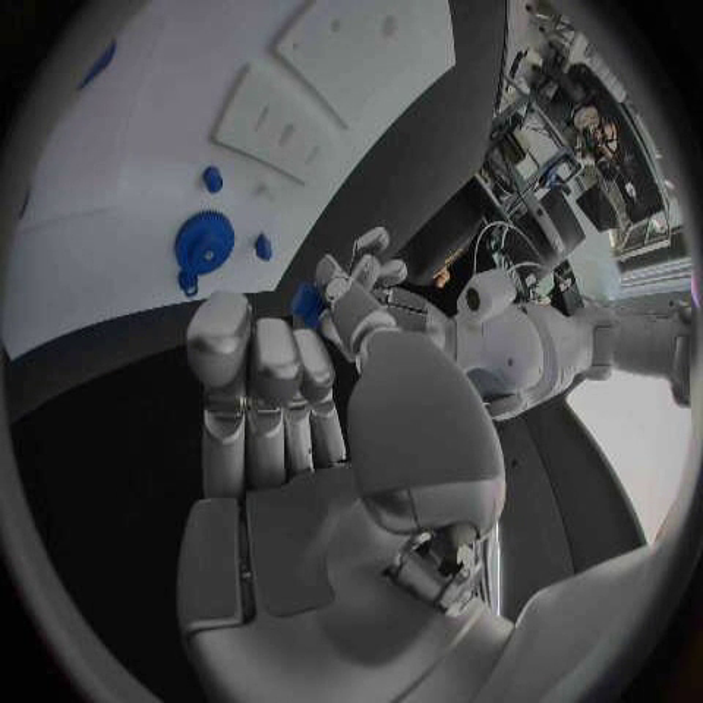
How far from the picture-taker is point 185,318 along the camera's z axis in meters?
0.22

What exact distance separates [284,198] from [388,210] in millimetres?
248

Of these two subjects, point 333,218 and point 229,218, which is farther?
point 333,218

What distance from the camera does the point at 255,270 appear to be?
0.25 meters

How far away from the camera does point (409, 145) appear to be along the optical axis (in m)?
0.23

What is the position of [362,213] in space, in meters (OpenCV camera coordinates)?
(0.029, -0.194, 0.316)

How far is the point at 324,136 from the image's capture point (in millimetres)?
148

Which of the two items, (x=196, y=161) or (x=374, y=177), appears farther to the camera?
(x=374, y=177)

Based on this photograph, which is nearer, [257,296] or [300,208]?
[300,208]

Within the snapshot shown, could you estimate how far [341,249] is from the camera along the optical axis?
378mm

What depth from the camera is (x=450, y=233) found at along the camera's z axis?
3.460 ft

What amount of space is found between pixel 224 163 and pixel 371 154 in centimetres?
18.0

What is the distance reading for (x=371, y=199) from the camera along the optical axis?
296mm

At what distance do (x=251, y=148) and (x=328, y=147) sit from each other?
0.08 meters

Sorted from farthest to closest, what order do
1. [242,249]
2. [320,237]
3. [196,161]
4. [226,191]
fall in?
[320,237]
[242,249]
[226,191]
[196,161]

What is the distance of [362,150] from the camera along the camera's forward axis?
192mm

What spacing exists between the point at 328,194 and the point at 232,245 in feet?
0.44

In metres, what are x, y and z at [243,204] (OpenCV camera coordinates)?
(-0.100, -0.116, 0.159)

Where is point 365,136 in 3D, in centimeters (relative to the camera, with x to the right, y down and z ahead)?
(2.2, -19.6, 17.5)

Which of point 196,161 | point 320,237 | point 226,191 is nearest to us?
point 196,161

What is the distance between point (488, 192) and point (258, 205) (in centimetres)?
116.4

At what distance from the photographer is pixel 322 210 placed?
24.5 cm

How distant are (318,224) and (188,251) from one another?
7.32 inches
